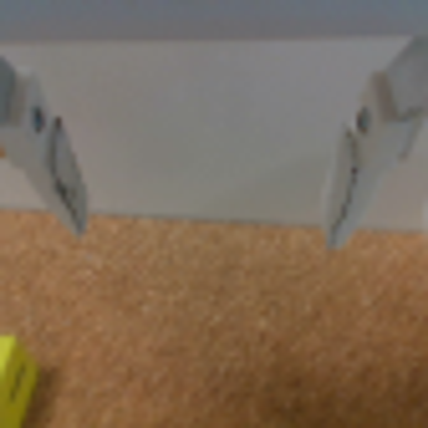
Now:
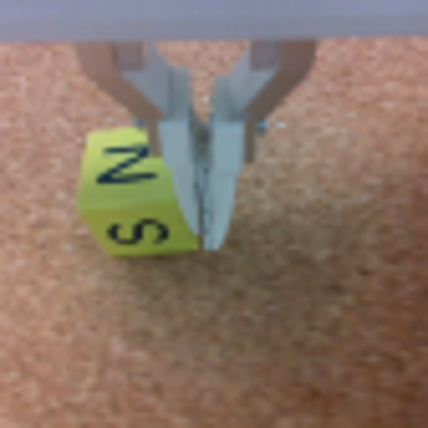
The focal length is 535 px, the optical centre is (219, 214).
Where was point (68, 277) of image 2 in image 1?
out of view
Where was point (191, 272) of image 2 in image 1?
out of view
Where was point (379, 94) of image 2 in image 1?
[138, 300]
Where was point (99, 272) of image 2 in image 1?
out of view
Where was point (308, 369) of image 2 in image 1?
out of view
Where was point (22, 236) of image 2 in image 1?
out of view
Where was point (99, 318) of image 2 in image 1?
out of view
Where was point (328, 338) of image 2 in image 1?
out of view
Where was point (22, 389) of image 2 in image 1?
out of view
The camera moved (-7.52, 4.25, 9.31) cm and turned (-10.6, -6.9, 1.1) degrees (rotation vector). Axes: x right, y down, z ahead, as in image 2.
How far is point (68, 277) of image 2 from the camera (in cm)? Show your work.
In image 1: out of view, so can't triangulate
Estimated depth ≈ 20.1 cm
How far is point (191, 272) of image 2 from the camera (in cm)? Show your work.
In image 1: out of view, so can't triangulate
Estimated depth ≈ 19.3 cm
